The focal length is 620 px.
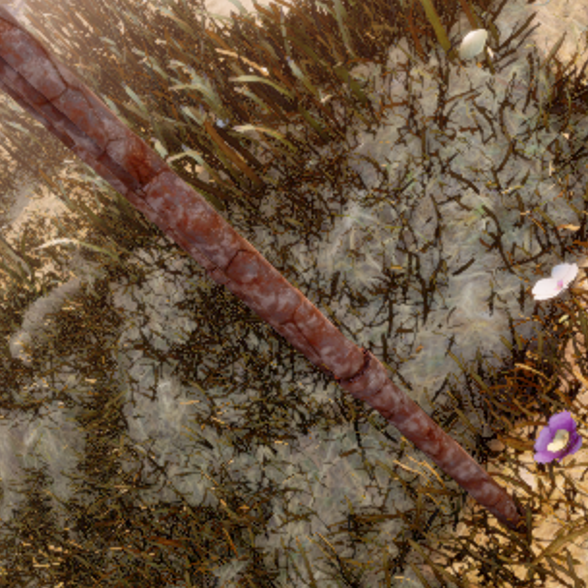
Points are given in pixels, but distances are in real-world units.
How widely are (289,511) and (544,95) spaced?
398cm

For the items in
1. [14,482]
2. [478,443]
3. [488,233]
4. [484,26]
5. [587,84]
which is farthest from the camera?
[14,482]

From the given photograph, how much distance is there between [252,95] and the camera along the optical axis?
317 inches

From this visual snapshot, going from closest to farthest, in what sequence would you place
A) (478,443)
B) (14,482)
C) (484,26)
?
(478,443)
(484,26)
(14,482)

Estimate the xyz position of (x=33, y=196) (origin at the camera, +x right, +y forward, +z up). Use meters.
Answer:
(-6.20, 14.85, 2.21)

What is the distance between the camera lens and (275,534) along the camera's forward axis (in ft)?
17.1

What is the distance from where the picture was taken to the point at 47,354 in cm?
827

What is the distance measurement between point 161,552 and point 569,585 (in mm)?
4191

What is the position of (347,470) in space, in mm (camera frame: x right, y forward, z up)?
(444, 5108, -1518)

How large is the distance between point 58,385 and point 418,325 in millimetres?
4828

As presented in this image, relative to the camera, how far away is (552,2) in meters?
5.85

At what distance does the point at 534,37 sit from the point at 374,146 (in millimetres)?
1490

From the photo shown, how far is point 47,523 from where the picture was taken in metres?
7.50

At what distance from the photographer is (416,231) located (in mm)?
5696

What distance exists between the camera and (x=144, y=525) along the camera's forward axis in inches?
243

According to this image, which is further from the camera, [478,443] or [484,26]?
[484,26]

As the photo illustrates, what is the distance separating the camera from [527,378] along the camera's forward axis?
4.68 m

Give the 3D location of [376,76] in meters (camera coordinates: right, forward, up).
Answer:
(0.73, 6.28, 1.95)

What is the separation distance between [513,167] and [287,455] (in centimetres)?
303

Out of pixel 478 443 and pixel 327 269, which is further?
pixel 327 269

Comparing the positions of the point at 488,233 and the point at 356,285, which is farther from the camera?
the point at 356,285

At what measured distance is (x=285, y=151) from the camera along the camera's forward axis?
6.11 meters

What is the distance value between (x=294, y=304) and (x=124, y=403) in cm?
447
